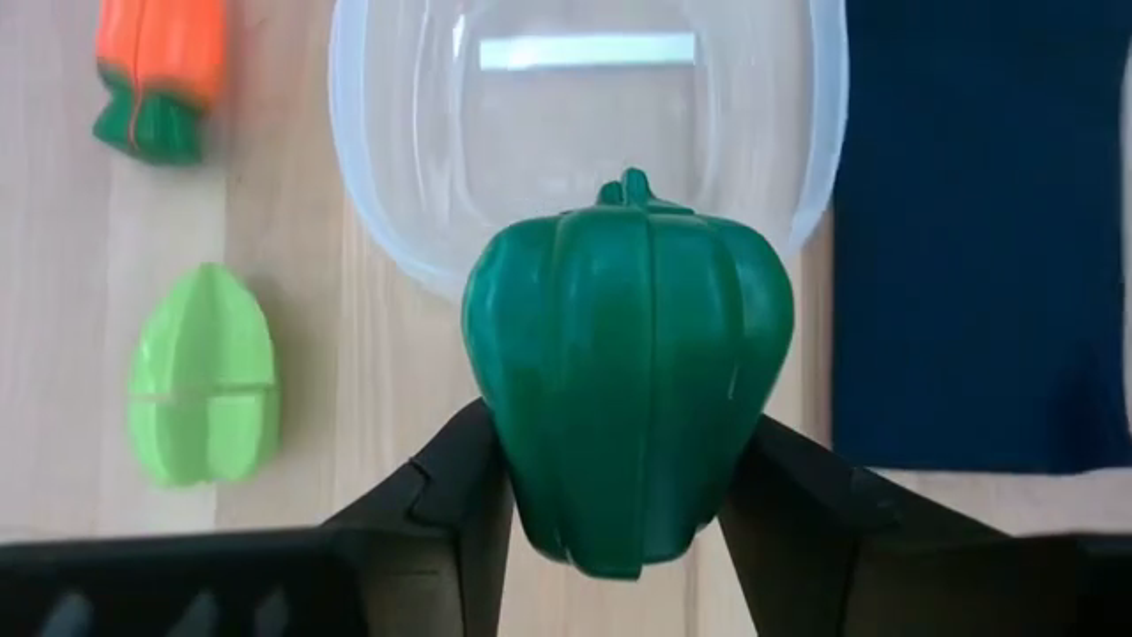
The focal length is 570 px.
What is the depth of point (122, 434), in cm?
22.8
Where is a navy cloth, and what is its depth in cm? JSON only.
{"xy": [980, 282], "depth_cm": 22.3}
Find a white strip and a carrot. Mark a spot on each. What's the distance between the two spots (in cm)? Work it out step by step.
White strip: at (604, 50), depth ≈ 23.3 cm
Carrot: at (160, 45), depth ≈ 20.2 cm
Gap in the image plane ≈ 16.0 cm
Depth gap = 23.3 - 20.2 = 3.1 cm
Total distance = √(gap in the image plane² + depth gap²) = √(16.0² + 3.1²) = 16.3 cm
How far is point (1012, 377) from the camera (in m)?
0.22
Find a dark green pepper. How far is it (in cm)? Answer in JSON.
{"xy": [630, 299], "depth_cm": 7.6}
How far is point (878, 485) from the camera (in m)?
0.07
